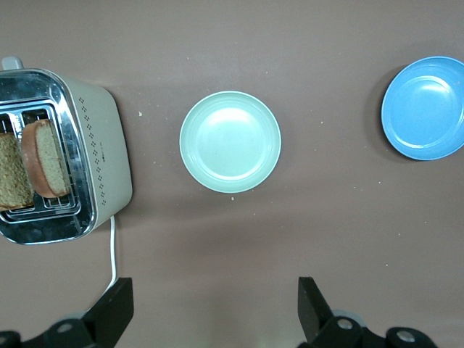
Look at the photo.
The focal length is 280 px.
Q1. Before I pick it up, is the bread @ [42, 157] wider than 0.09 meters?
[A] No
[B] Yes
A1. A

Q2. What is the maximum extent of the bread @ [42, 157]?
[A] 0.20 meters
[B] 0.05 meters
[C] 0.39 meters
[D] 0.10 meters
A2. D

